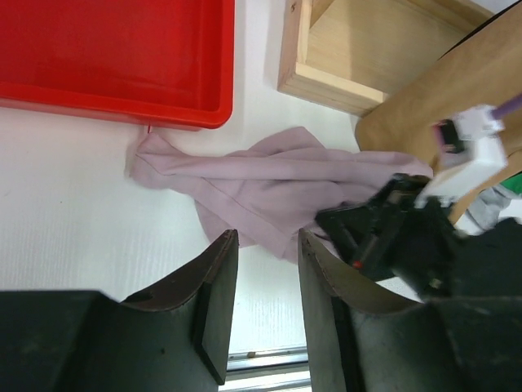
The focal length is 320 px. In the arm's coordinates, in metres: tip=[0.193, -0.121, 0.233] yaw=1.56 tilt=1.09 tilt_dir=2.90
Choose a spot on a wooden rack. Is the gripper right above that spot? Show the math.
Wooden rack: at (326, 82)
Where the gripper would land: (189, 245)
Gap right in the image ≈ 0.150 m
Gap up in the image ≈ 0.197 m
Image right, in the arm's axes = (cos(yaw), sin(yaw)) = (cos(1.56), sin(1.56)) = (0.011, 1.000)
Image up, in the arm's axes = (-sin(yaw), cos(yaw)) = (-1.000, 0.011)
Move = gap right × image right + gap up × image up = 0.150 × (0.011, 1.000) + 0.197 × (-1.000, 0.011) = (-0.195, 0.152) m
Target = tip + move = (0.193, -0.121) + (-0.195, 0.152) = (-0.002, 0.031) m
Length of the move = √((-0.195)² + 0.152²) = 0.247 m
Lined up (within 0.02 m)? 0.247 ≥ 0.02, so no
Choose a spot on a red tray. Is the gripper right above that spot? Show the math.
Red tray: at (114, 49)
Where the gripper would land: (189, 245)
Gap right in the image ≈ -0.090 m
Gap up in the image ≈ 0.212 m
Image right, in the arm's axes = (cos(yaw), sin(yaw)) = (cos(1.56), sin(1.56)) = (0.011, 1.000)
Image up, in the arm's axes = (-sin(yaw), cos(yaw)) = (-1.000, 0.011)
Move = gap right × image right + gap up × image up = -0.090 × (0.011, 1.000) + 0.212 × (-1.000, 0.011) = (-0.213, -0.088) m
Target = tip + move = (0.193, -0.121) + (-0.213, -0.088) = (-0.020, -0.209) m
Length of the move = √((-0.213)² + (-0.088)²) = 0.230 m
Lined up (within 0.02 m)? 0.230 ≥ 0.02, so no
